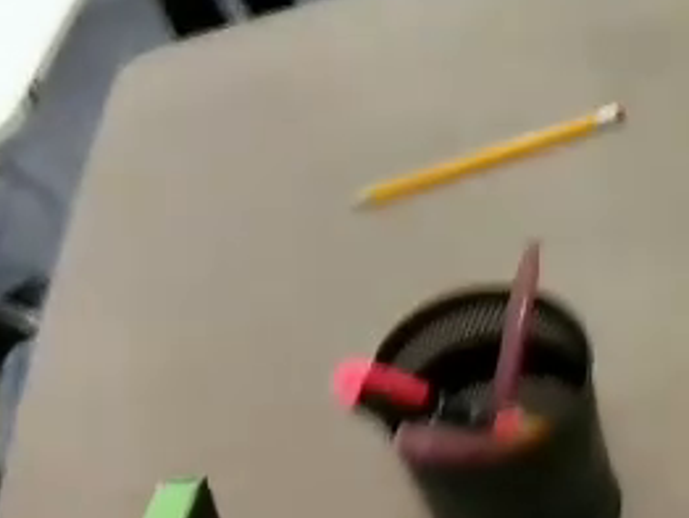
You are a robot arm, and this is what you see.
Of pixel 687,11 and pixel 159,403, the shallower in depth is pixel 159,403.
The distance between the camera and pixel 214,374 comes out to 20.6 in.
Pixel 356,432 appears at a camera distance of 18.3 in.
The estimated distance from pixel 687,11 to pixel 159,403 is 18.0 in.
The distance from the camera to pixel 38,198 is 105.4 in.
